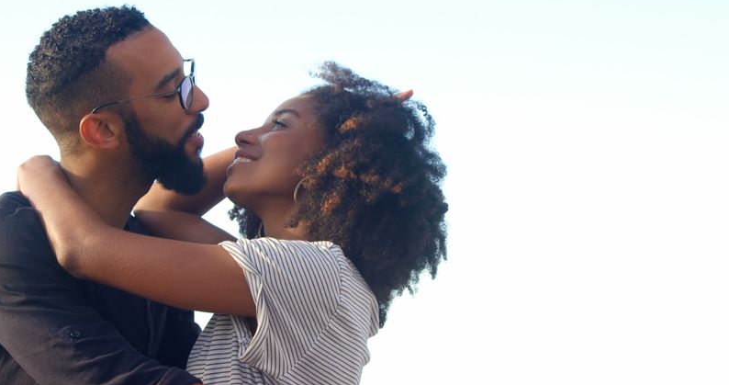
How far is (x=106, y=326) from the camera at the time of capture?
234 cm

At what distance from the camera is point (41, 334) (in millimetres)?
2291

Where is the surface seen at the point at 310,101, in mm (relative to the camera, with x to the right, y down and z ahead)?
(-147, -249, 3118)

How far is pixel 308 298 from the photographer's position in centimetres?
247

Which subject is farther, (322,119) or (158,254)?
(322,119)

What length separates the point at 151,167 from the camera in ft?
9.39

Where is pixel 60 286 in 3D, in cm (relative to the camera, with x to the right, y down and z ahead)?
(-65, 20, 240)

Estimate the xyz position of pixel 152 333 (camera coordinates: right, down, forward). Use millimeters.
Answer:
(-515, 342, 2749)

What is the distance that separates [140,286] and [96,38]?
31.8 inches

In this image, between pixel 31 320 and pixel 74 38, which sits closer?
pixel 31 320

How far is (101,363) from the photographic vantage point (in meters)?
2.23

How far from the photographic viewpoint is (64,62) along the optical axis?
9.41 feet

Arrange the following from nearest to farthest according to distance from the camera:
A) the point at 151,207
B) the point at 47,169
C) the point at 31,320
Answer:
the point at 31,320
the point at 47,169
the point at 151,207

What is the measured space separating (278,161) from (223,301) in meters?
0.65

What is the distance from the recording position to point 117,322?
2.63 m

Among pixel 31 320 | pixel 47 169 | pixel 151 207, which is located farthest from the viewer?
pixel 151 207

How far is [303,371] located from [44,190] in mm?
733

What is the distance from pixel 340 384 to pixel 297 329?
22 centimetres

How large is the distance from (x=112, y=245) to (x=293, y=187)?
68cm

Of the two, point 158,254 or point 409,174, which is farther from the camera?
point 409,174

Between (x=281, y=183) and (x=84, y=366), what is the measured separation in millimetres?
853

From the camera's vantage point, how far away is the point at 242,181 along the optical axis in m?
2.98

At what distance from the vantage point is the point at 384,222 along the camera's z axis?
2812 millimetres
